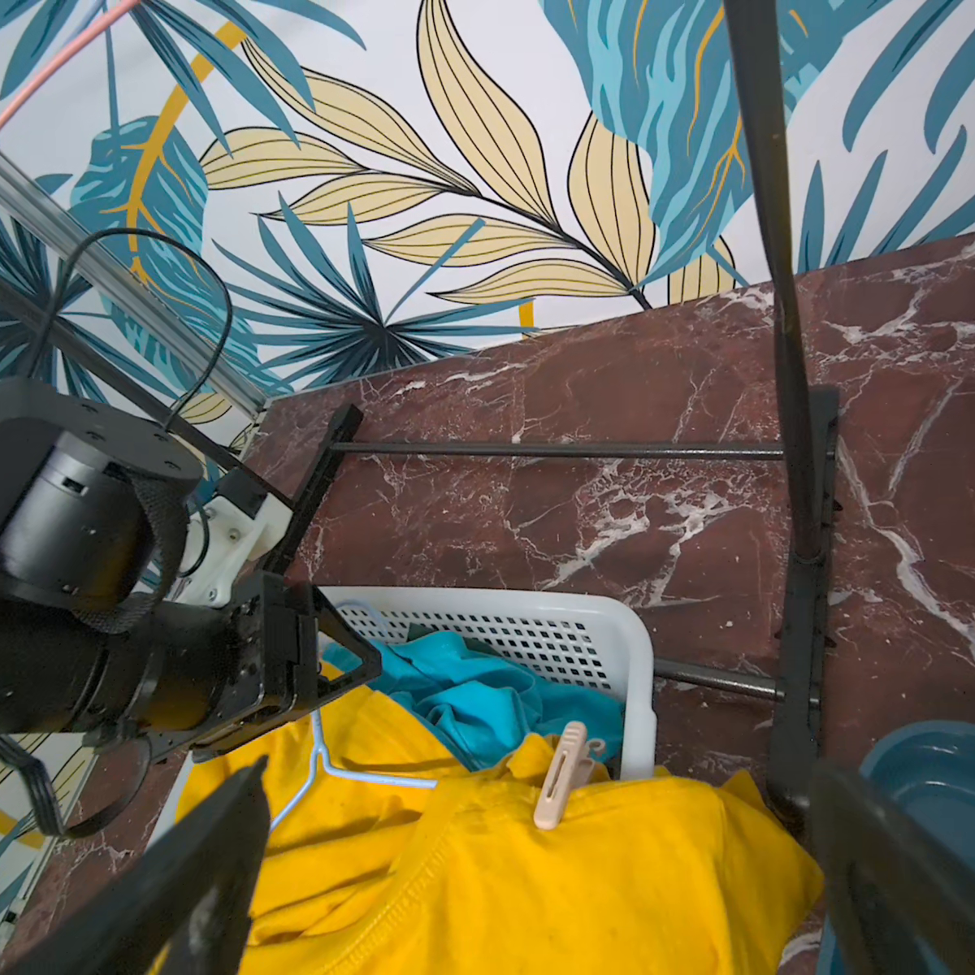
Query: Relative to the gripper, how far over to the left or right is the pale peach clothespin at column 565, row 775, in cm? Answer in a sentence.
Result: Lining my fingers up with the pale peach clothespin at column 565, row 775 takes a sideways move of 1.4 cm to the right.
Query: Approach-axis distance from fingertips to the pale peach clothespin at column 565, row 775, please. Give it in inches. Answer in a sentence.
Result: Looking down the gripper's axis, the fingertips are behind the pale peach clothespin at column 565, row 775 by 5.1 in.
